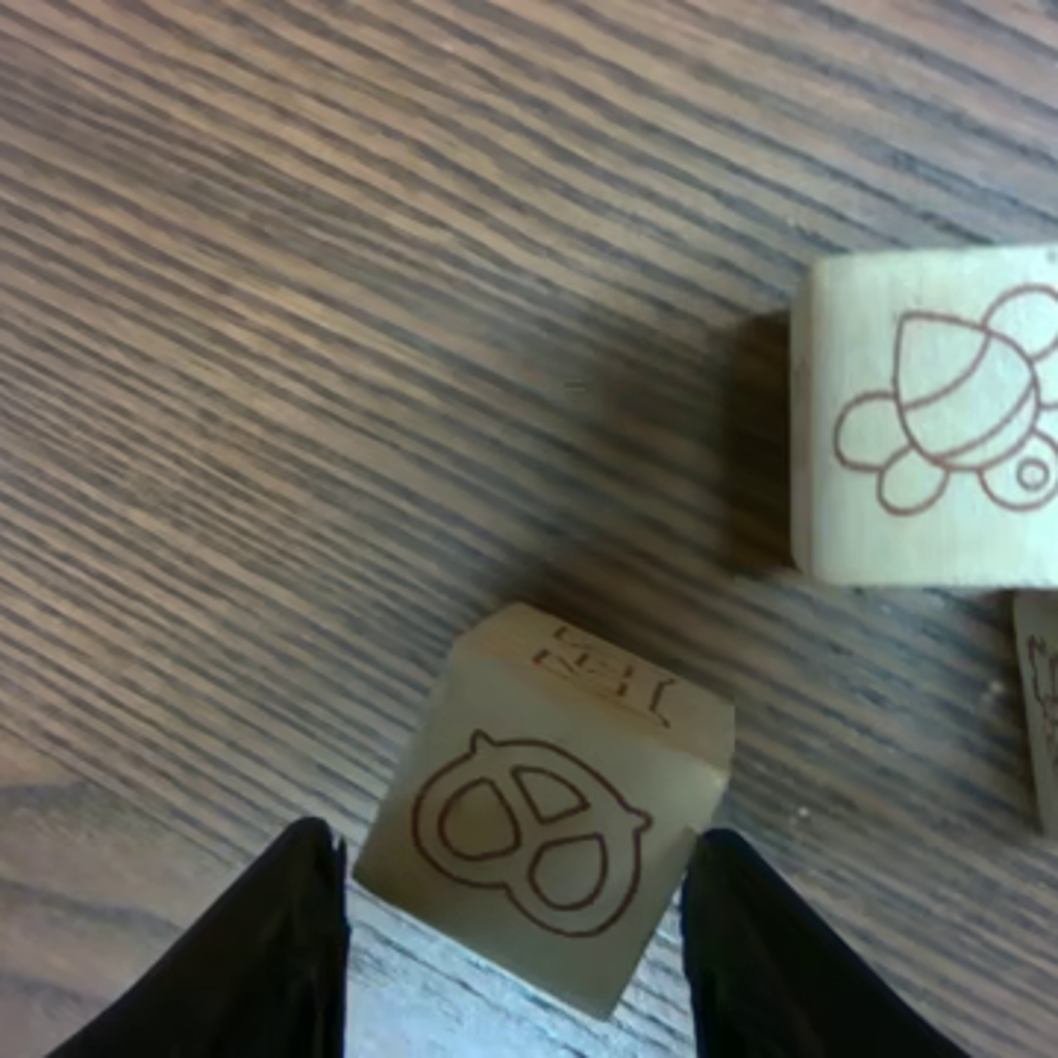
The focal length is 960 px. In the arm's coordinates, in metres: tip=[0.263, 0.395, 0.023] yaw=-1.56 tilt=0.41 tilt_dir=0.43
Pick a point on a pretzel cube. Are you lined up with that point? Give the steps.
Pretzel cube: pixel (545, 809)
Going straight down, the gripper lands at: (536, 874)
Offset right in the picture ~ 0.002 m
Offset up in the picture ~ 0.009 m
Picture right, in the arm's axes = (cos(yaw), sin(yaw)) = (cos(-1.56), sin(-1.56)) = (0.011, -1.000)
Picture up, in the arm's axes = (-sin(yaw), cos(yaw)) = (1.000, 0.011)
Move = offset right * picture right + offset up * picture up = 0.002 * (0.011, -1.000) + 0.009 * (1.000, 0.011) = (0.009, -0.002) m
Goal = tip + move = (0.263, 0.395) + (0.009, -0.002) = (0.272, 0.393) m
Distance to move = sqrt(0.009**2 + (-0.002)**2) = 0.009 m
Lined up (within 0.02 m)? 0.009 < 0.02, so yes
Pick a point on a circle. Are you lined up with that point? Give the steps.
Circle: pixel (1035, 477)
Going straight down, the gripper lands at: (536, 874)
Offset right in the picture ~ 0.044 m
Offset up in the picture ~ 0.041 m
Picture right, in the arm's axes = (cos(yaw), sin(yaw)) = (cos(-1.56), sin(-1.56)) = (0.011, -1.000)
Picture up, in the arm's axes = (-sin(yaw), cos(yaw)) = (1.000, 0.011)
Move = offset right * picture right + offset up * picture up = 0.044 * (0.011, -1.000) + 0.041 * (1.000, 0.011) = (0.041, -0.044) m
Goal = tip + move = (0.263, 0.395) + (0.041, -0.044) = (0.304, 0.351) m
Distance to move = sqrt(0.041**2 + (-0.044)**2) = 0.060 m
Lined up (within 0.02 m)? 0.060 >= 0.02, so no
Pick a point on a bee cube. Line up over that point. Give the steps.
Bee cube: pixel (980, 351)
Going straight down, the gripper lands at: (536, 874)
Offset right in the picture ~ 0.040 m
Offset up in the picture ~ 0.051 m
Picture right, in the arm's axes = (cos(yaw), sin(yaw)) = (cos(-1.56), sin(-1.56)) = (0.011, -1.000)
Picture up, in the arm's axes = (-sin(yaw), cos(yaw)) = (1.000, 0.011)
Move = offset right * picture right + offset up * picture up = 0.040 * (0.011, -1.000) + 0.051 * (1.000, 0.011) = (0.051, -0.039) m
Goal = tip + move = (0.263, 0.395) + (0.051, -0.039) = (0.314, 0.356) m
Distance to move = sqrt(0.051**2 + (-0.039)**2) = 0.064 m
Lined up to begin with (within 0.02 m)? 0.064 >= 0.02, so no
